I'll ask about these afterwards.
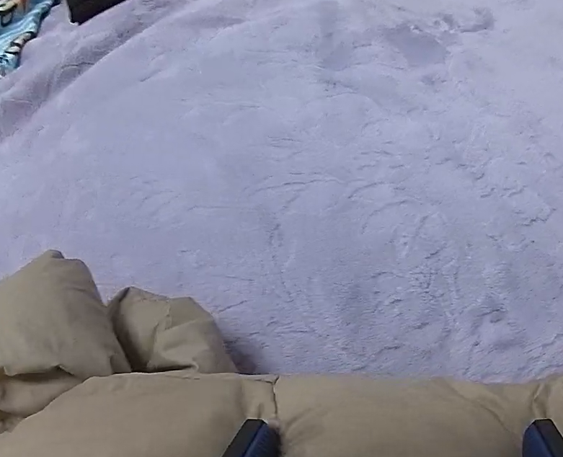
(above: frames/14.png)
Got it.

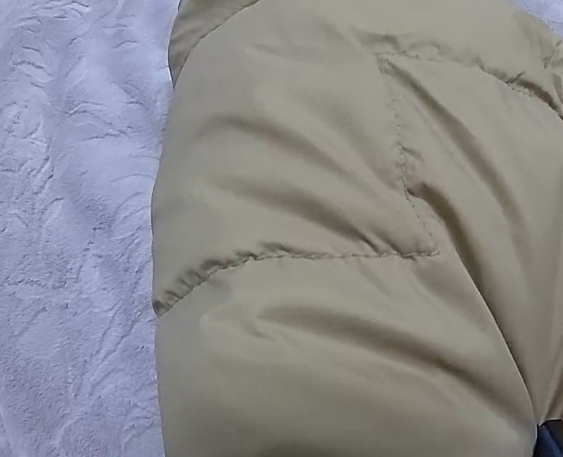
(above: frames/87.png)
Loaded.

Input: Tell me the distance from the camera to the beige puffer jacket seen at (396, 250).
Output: 0.090 m
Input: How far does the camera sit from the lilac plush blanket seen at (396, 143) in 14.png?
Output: 0.239 m
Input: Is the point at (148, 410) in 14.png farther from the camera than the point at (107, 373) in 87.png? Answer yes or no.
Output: No
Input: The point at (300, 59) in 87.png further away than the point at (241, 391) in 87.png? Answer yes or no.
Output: Yes
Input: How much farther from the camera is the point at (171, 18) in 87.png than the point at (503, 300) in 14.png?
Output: 0.110 m
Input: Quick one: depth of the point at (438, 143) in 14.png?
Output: 0.233 m
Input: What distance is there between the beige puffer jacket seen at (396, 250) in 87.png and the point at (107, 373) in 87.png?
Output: 0.146 m
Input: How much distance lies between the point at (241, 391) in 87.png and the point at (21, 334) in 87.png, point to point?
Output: 0.165 m
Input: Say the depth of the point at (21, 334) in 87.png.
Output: 0.184 m
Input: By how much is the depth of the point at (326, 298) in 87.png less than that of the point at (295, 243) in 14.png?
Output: 0.139 m
